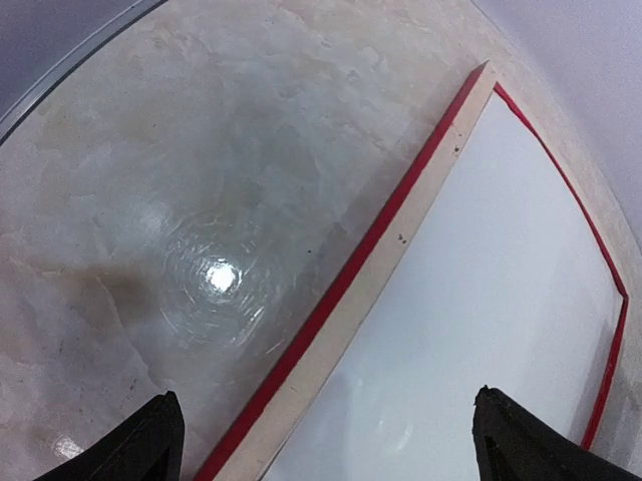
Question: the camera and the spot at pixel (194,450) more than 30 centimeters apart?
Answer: no

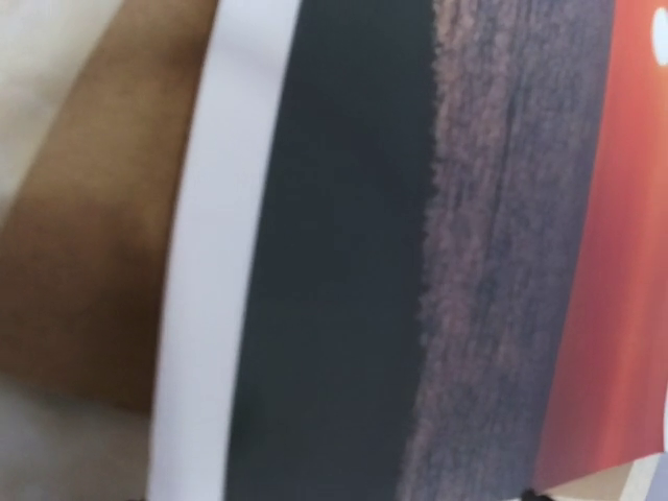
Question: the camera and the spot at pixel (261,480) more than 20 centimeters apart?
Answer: no

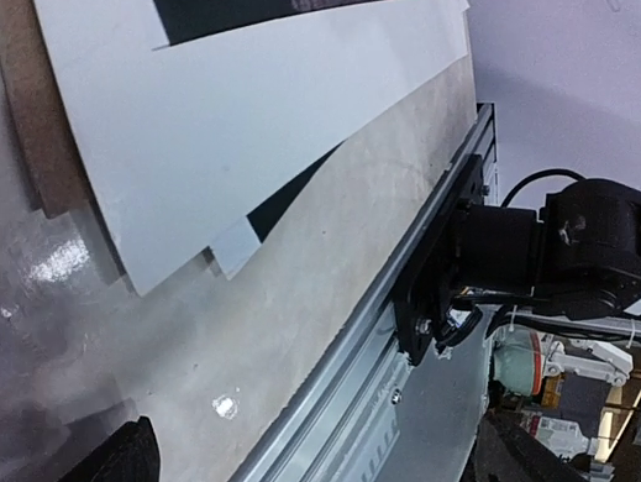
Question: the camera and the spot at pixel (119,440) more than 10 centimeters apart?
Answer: no

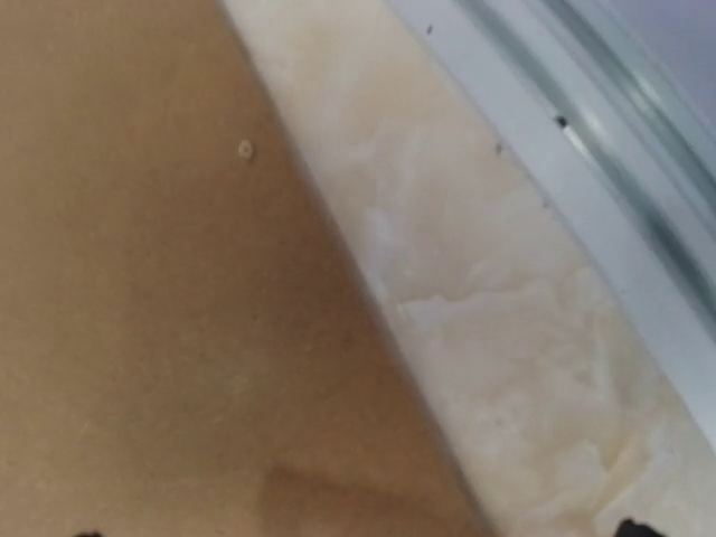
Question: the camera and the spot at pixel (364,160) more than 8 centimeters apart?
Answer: yes

